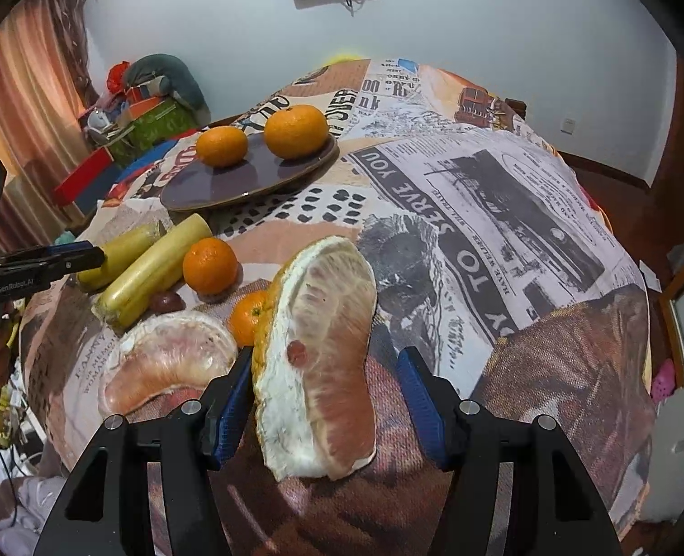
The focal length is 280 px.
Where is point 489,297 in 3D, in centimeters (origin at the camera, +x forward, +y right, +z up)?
(15.0, 8.8, -1.1)

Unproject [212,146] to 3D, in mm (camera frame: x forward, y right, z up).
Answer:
(266, -143, 150)

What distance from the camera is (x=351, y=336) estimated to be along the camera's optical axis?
0.116m

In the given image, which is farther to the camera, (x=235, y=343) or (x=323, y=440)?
(x=235, y=343)

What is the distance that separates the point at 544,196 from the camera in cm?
20.4

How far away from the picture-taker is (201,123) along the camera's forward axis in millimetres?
1464

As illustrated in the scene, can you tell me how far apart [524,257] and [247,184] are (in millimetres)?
252

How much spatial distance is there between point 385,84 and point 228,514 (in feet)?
2.032

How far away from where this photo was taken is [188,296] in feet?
0.564

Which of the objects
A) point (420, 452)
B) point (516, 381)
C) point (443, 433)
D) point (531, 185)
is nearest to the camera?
point (443, 433)

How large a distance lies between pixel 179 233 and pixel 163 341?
0.088 meters

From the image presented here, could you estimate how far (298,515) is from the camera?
78 millimetres

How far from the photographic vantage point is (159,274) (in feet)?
0.548

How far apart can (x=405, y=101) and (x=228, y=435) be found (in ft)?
1.719

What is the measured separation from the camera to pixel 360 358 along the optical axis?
0.382ft

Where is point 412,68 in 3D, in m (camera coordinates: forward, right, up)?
(0.477, 0.162, 0.462)

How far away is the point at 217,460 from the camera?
0.192 feet

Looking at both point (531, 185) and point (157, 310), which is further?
point (531, 185)

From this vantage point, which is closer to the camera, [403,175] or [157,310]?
[157,310]

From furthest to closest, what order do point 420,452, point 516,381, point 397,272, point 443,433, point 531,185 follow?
point 531,185, point 397,272, point 516,381, point 420,452, point 443,433

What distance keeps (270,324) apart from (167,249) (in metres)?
0.130

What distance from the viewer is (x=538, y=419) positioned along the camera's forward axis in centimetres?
6.3
